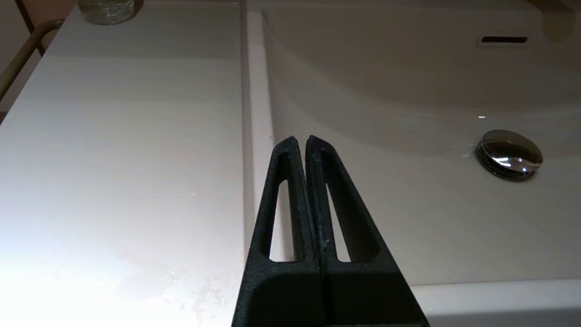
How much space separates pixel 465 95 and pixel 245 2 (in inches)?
11.84

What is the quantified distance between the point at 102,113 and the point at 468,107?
44.0cm

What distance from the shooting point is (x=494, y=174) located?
436mm

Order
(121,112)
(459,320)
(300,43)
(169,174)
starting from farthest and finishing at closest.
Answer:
1. (300,43)
2. (121,112)
3. (169,174)
4. (459,320)

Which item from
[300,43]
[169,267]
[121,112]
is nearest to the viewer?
[169,267]

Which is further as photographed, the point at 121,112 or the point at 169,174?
the point at 121,112

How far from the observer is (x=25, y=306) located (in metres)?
0.231

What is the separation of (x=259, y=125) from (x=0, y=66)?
1.863 ft

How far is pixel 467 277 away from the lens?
0.337 m

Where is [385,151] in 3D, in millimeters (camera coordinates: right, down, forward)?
(109, -14, 438)

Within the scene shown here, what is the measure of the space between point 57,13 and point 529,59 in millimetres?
648

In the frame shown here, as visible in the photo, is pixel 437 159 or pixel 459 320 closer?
pixel 459 320

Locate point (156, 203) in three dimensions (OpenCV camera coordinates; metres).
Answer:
(-0.108, 0.033, 0.294)

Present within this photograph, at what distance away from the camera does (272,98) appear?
305 millimetres

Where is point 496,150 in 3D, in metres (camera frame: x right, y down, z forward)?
(0.240, -0.014, 0.446)

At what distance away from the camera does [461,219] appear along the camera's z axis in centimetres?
38.3

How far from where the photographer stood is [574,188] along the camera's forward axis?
0.422 m

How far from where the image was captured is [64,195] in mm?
291

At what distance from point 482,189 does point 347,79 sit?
0.651ft

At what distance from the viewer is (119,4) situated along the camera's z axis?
45.4cm

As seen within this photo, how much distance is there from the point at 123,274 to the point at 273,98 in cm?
17.8

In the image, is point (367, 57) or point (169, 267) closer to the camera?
point (169, 267)

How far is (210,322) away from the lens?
236 millimetres
